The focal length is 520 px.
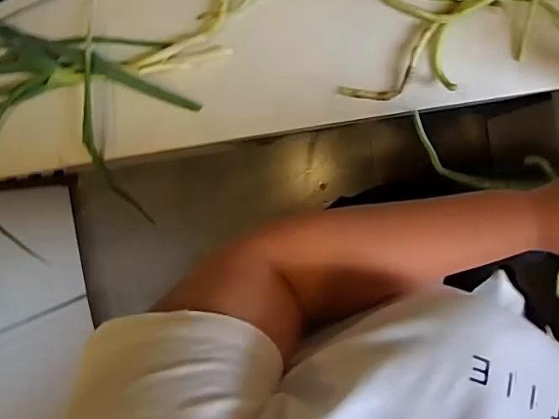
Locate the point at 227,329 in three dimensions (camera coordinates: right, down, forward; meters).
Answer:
(-0.027, 0.063, 0.263)

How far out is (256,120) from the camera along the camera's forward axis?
0.613 m

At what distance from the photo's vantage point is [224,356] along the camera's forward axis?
9.64 inches

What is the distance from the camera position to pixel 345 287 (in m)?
0.364

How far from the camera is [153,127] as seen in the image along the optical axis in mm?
651

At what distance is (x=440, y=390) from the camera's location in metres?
0.227

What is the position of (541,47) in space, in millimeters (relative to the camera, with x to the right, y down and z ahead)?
(299, -177, 510)

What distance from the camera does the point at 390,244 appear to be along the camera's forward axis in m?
0.364

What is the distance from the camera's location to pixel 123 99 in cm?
65.7

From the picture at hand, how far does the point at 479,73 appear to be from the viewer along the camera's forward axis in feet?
1.789

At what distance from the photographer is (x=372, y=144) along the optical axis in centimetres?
133.8
